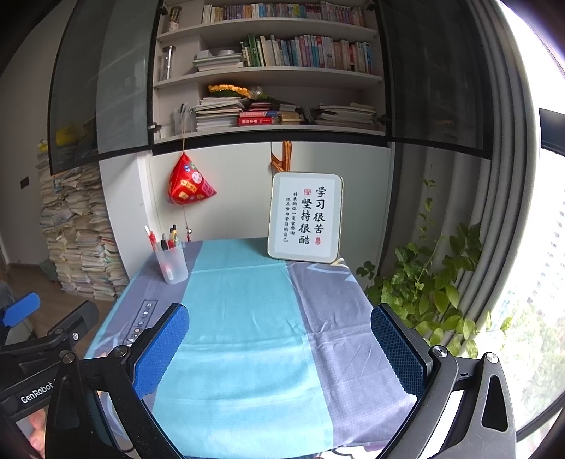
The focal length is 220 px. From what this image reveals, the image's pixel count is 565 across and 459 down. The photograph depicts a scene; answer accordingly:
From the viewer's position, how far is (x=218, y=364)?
0.989 ft

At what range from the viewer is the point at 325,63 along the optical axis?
0.750 metres

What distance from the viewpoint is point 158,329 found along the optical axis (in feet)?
0.262

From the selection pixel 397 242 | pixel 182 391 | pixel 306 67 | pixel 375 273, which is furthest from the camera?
pixel 375 273

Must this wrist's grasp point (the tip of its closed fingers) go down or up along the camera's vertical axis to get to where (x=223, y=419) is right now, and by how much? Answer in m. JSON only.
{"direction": "down", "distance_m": 0.205}

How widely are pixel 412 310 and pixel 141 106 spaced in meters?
1.257

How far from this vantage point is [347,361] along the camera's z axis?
0.303 m

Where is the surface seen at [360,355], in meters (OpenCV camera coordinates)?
(0.133, 0.190, 0.312)

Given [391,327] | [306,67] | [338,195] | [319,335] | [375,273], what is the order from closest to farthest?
[391,327]
[319,335]
[338,195]
[306,67]
[375,273]

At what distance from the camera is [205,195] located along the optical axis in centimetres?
80.1

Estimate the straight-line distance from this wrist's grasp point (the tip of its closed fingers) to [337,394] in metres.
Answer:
0.235

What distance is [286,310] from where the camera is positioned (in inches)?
16.52

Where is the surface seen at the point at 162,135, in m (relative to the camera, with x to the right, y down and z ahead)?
(-0.531, -0.478, 0.790)

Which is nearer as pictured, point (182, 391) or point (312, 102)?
point (182, 391)

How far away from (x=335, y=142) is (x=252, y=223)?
0.491 m

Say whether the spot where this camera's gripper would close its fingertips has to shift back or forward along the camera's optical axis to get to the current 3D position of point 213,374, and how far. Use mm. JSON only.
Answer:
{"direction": "forward", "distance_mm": 155}

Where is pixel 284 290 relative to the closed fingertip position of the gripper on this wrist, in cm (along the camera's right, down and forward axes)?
(0.7, 7.2, 34.9)

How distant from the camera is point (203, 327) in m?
0.374

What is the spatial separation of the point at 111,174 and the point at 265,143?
68.3 cm

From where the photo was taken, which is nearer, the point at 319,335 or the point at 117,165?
the point at 319,335

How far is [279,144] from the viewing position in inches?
30.86

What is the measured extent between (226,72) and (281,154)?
1.395 ft

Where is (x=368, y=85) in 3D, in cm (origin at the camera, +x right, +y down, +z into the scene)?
(42.9, -76.4, 80.5)

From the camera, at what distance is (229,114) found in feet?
2.492

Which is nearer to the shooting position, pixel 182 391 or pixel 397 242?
pixel 182 391

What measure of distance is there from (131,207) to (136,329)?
64.2cm

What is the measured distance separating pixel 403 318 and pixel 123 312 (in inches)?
29.88
